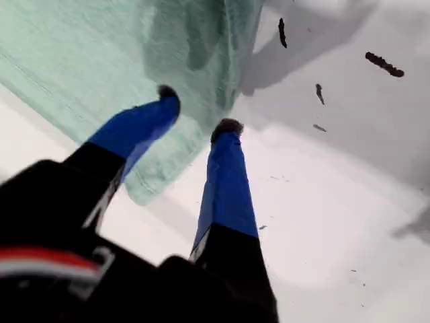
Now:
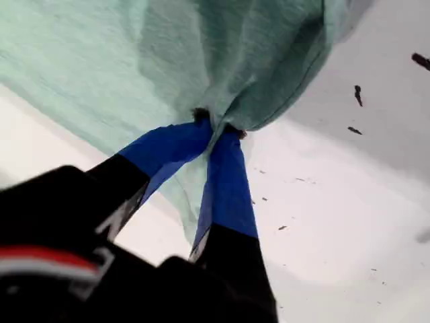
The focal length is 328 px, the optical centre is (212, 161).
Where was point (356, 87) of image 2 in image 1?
[317, 85]
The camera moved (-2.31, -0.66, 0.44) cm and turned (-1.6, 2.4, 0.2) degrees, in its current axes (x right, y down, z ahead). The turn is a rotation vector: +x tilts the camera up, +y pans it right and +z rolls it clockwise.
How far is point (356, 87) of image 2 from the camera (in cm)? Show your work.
Same point in image 1: (317, 85)
Lens distortion: small
With the camera's turn undone = (317, 85) rotated by (1.6, -2.4, -0.2) degrees = (302, 76)
Shift in x = 302 - 356 = -54 px
Pixels from centre = 302 - 212 = 90 px
Depth = (focal length · move right - pixels from centre · move ahead) / shift = (328 · (-2.31) - 90 · 0.44) / (-54) = (-757.68 - 39.6) / (-54) = -797.28 / (-54) = 14.8 cm
